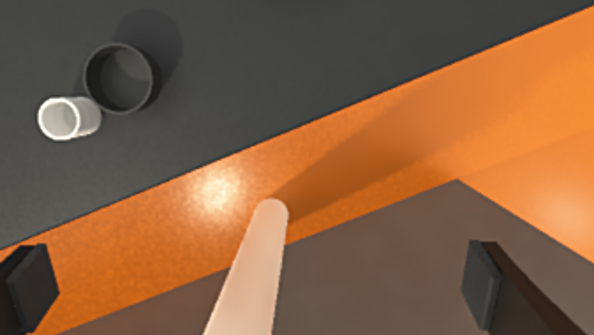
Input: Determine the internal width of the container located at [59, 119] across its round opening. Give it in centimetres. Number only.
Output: 3
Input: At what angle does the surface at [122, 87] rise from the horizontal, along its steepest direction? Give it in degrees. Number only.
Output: 0
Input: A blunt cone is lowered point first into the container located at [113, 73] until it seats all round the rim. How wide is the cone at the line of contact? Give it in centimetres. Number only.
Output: 6
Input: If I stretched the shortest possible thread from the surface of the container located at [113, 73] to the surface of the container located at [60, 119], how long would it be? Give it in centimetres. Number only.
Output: 1
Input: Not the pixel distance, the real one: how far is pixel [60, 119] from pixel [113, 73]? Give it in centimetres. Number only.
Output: 6
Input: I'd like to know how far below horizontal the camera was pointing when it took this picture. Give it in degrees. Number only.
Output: 80
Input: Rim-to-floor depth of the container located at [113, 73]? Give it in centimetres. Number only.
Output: 3
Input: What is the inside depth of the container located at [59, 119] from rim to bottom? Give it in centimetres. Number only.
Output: 4
